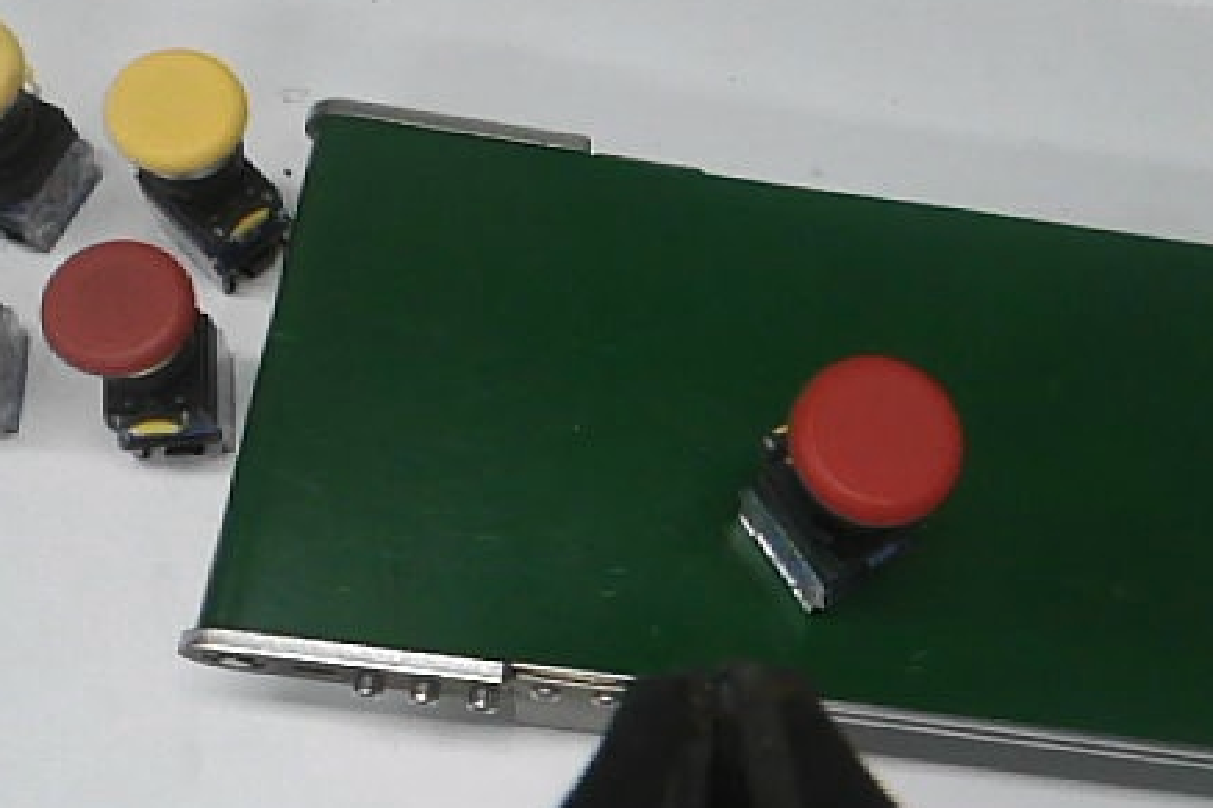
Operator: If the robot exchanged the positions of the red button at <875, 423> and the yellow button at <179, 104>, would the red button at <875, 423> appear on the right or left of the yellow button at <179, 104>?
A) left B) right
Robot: A) left
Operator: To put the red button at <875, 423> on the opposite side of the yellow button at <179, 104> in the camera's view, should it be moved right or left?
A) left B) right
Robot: A) left
